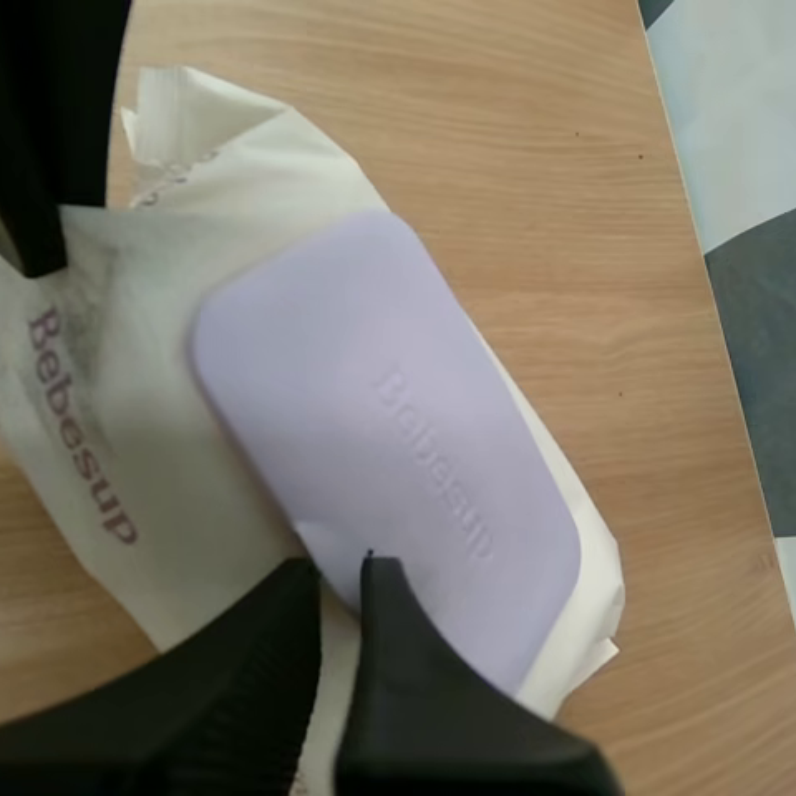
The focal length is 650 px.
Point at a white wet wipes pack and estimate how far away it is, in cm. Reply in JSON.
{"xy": [90, 365], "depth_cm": 10.5}
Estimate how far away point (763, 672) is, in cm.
29.4
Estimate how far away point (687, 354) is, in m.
0.321
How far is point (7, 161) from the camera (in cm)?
9.3
